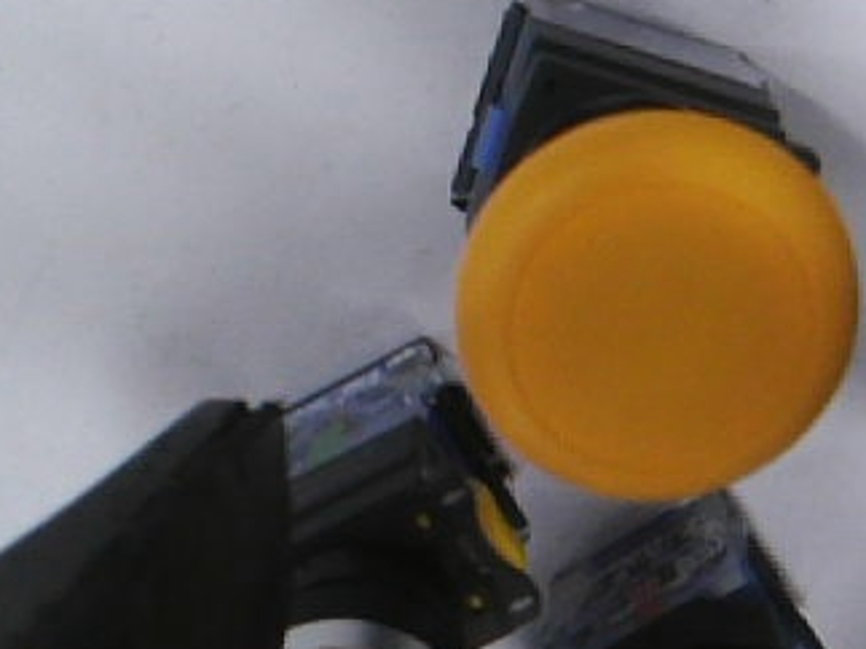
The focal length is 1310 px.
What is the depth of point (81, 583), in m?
0.081
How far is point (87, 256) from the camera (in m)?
0.193
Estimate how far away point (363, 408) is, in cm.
18.9
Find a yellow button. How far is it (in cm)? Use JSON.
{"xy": [658, 280], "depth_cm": 12.1}
